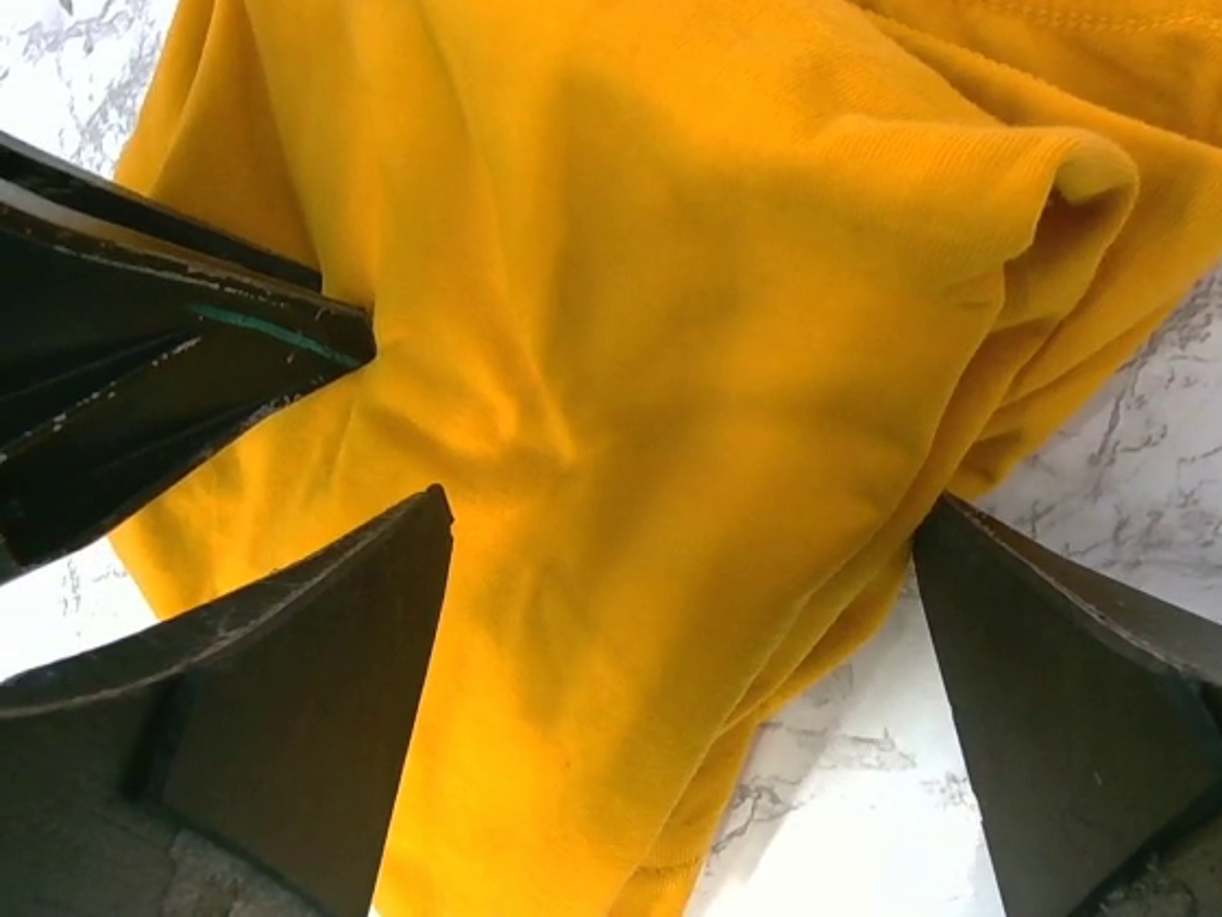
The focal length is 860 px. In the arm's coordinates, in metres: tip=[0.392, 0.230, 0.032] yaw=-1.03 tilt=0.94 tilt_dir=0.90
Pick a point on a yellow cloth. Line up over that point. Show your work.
Yellow cloth: at (752, 199)
Going straight down, the gripper lands at: (681, 515)
Error right in the picture ≈ 0.020 m
Error up in the picture ≈ 0.050 m
Picture right, in the arm's axes = (cos(yaw), sin(yaw)) = (cos(-1.03), sin(-1.03)) = (0.515, -0.857)
Picture up, in the arm's axes = (-sin(yaw), cos(yaw)) = (0.857, 0.515)
Move = error right · picture right + error up · picture up = 0.020 · (0.515, -0.857) + 0.050 · (0.857, 0.515) = (0.053, 0.009) m
Target = tip + move = (0.392, 0.230) + (0.053, 0.009) = (0.445, 0.239) m
Length of the move = √(0.053² + 0.009²) = 0.054 m
Already lined up (within 0.02 m)? 0.054 ≥ 0.02, so no
